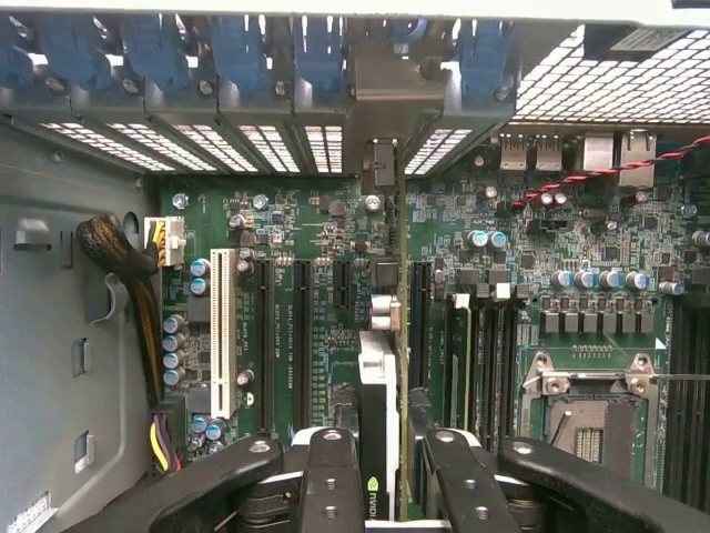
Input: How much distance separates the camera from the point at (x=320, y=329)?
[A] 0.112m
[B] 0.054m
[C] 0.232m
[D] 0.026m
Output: C
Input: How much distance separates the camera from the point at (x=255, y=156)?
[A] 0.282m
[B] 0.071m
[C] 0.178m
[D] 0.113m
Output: C
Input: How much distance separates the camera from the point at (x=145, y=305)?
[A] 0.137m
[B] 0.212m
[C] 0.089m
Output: B
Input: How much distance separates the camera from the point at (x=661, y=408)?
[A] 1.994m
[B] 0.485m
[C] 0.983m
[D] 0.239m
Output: D
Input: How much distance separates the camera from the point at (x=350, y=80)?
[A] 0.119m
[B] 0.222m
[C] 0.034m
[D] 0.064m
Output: A
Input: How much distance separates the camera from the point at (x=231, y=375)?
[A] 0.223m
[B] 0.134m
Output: A
